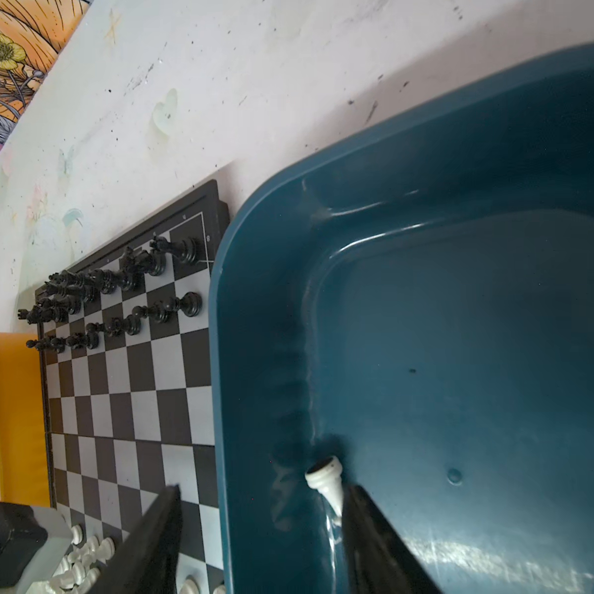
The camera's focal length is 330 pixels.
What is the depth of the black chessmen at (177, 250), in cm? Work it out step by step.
True size ≈ 3.0 cm
Endpoints: (152, 249), (198, 251)
Apparent size = √((198 - 152)² + (251 - 249)²) = 46 px
Depth = focal length × true size / apparent size = 330 × 3.0 / 46 = 21.5 cm
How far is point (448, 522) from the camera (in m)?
0.148
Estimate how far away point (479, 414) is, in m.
0.141
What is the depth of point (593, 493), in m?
0.119
